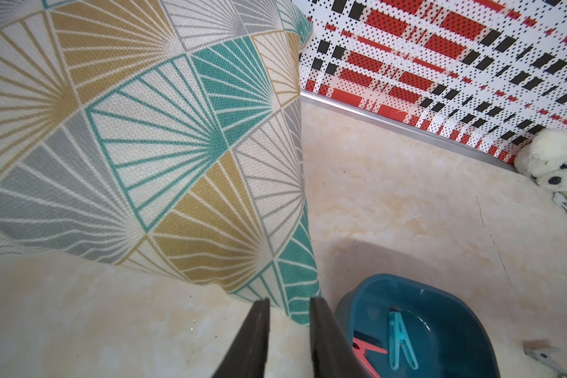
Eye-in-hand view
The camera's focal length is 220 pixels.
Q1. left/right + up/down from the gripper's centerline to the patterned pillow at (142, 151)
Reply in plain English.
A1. The end effector points straight at the patterned pillow at (142, 151) after shifting 87 millimeters left and 49 millimeters up.

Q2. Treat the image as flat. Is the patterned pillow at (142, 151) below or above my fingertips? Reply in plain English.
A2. The patterned pillow at (142, 151) appears above the fingertips in the image.

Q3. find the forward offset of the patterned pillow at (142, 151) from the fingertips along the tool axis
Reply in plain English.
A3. For the fingertips to be even with the patterned pillow at (142, 151), the arm must advance 61 millimeters.

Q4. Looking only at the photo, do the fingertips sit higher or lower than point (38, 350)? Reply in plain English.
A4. The fingertips are higher in the photo.

